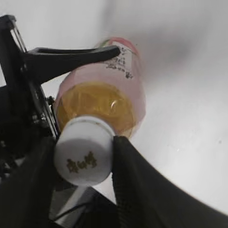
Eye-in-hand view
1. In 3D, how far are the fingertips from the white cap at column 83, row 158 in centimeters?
0.6
